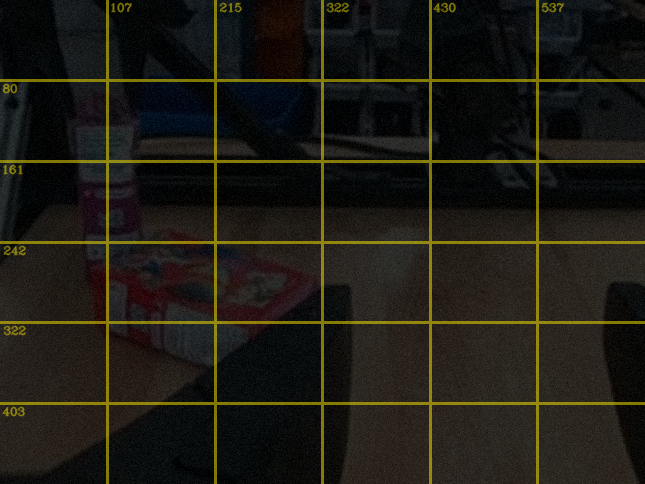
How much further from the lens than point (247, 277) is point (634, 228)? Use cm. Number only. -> 15.1
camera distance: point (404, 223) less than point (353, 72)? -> Yes
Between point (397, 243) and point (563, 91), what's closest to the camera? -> point (397, 243)
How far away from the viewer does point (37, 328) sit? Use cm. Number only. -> 52.5
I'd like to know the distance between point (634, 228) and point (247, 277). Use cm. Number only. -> 35.1
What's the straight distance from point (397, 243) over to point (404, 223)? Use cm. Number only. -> 3.4
